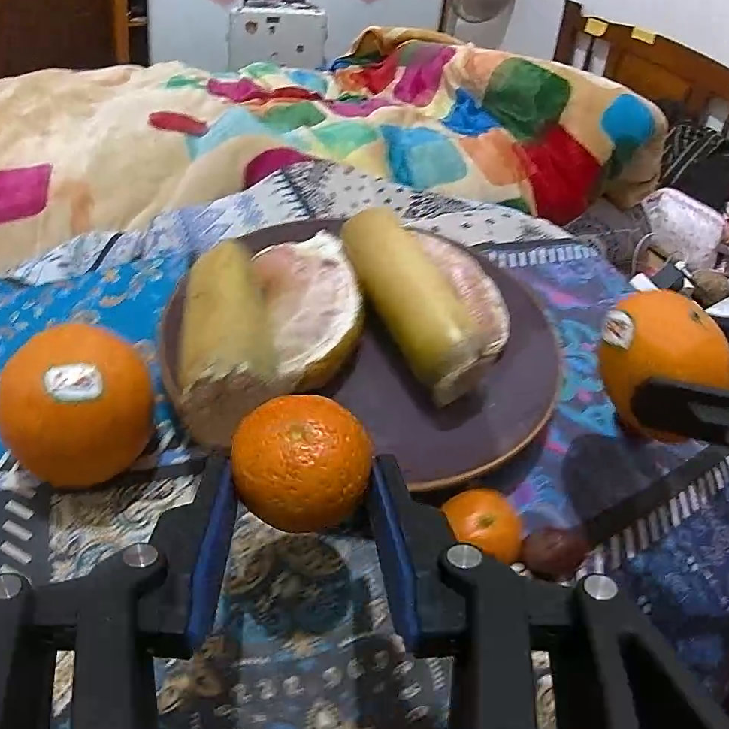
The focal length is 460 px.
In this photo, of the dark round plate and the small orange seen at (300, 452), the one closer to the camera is the small orange.
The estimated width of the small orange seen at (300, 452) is 3 cm.
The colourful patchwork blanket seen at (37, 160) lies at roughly 44 cm from the camera.
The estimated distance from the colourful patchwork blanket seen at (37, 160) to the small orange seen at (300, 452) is 52 cm.
